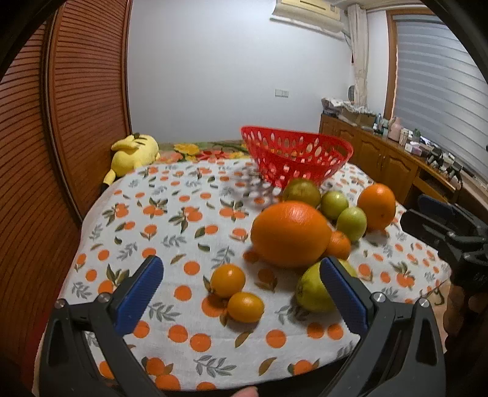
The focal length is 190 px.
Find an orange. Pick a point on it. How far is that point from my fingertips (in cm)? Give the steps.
Where the fingertips would meet: at (242, 251), depth: about 13.1 cm
Orange: at (290, 234), depth: about 18.4 cm
Ahead = object depth - fingertip depth = 18.4 - 13.1 = 5.3 cm
Right of the fingertips: about 4.9 cm
Down from the fingertips: about -0.2 cm
Distance = sqrt(ahead^2 + right^2 + down^2) = sqrt(5.3^2 + 4.9^2 + (-0.2)^2) = 7.2 cm
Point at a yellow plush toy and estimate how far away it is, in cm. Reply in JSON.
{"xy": [136, 151], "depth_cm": 85.8}
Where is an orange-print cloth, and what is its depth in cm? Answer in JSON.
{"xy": [190, 214], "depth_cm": 30.3}
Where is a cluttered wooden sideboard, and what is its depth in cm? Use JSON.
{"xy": [392, 162], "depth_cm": 117.2}
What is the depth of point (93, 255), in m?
0.206
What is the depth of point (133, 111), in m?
1.778
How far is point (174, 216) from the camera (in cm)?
29.5
